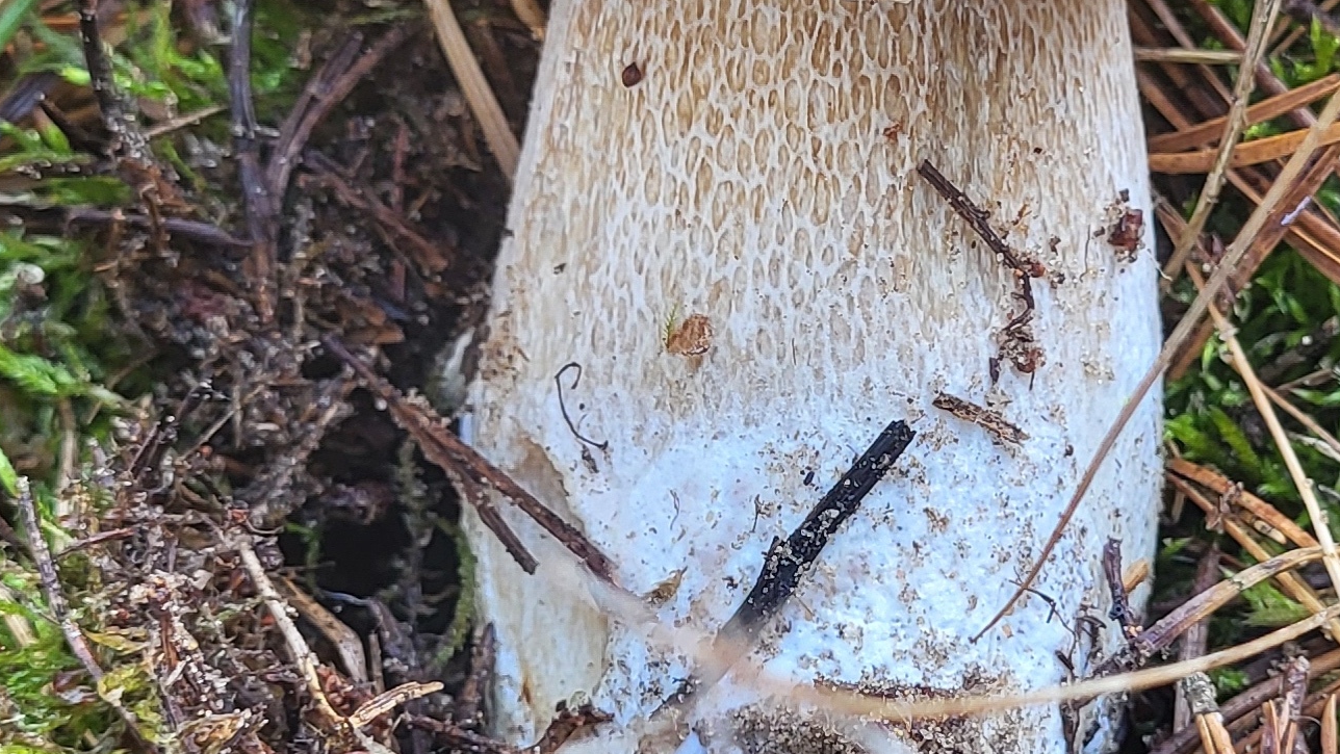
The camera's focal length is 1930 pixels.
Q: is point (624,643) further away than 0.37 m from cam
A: no
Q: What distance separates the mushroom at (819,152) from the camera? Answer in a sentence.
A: Seen from the camera, the mushroom at (819,152) lies at a depth of 0.145 m.
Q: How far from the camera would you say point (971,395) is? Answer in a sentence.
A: Seen from the camera, point (971,395) lies at a depth of 0.147 m.
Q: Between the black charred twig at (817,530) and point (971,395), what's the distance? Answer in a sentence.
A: In the real scene, the black charred twig at (817,530) and point (971,395) are separated by 0.016 m, point to point.
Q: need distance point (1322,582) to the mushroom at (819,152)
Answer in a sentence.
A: The direct distance between point (1322,582) and the mushroom at (819,152) works out to 0.053 m.
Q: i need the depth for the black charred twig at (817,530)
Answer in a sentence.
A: The camera sees the black charred twig at (817,530) at a depth of 0.143 m.
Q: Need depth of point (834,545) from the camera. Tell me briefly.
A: Point (834,545) is at a depth of 0.144 m.
